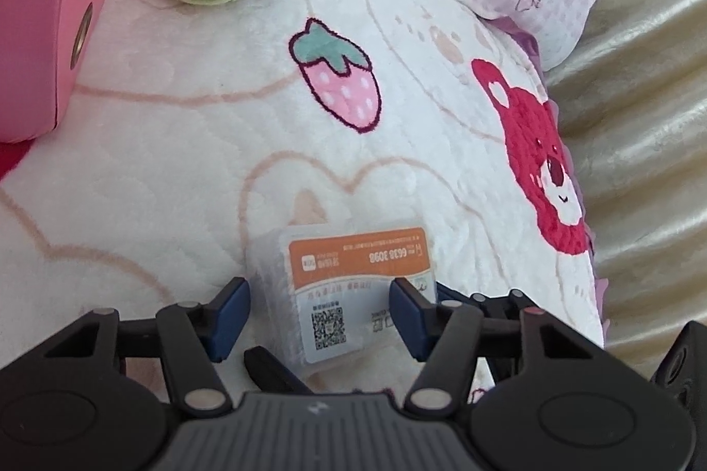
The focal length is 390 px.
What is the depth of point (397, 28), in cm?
28.9
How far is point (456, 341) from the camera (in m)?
0.082
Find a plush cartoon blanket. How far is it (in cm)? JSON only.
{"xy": [344, 93], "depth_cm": 22.9}
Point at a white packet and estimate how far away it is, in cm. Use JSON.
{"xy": [319, 281], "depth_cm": 13.8}
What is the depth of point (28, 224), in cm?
11.3
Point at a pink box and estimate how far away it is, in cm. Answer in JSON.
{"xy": [1, 87], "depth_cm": 8.5}
